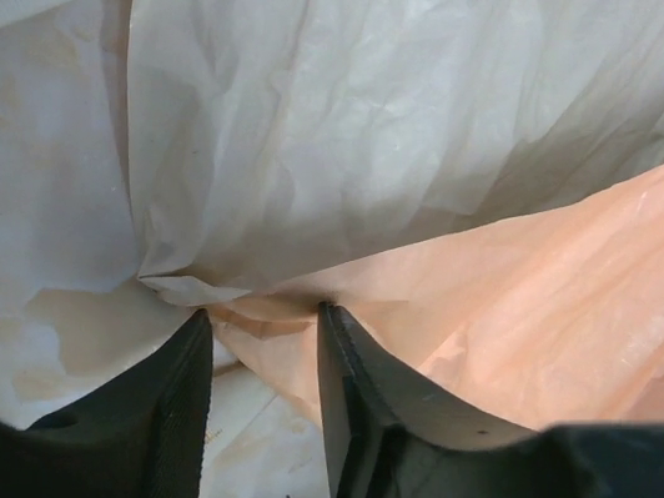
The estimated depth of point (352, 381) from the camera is 9.7 centimetres.
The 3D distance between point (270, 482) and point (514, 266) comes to 11.1 centimetres.
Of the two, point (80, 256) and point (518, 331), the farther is point (518, 331).
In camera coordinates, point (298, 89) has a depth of 15.1 centimetres.
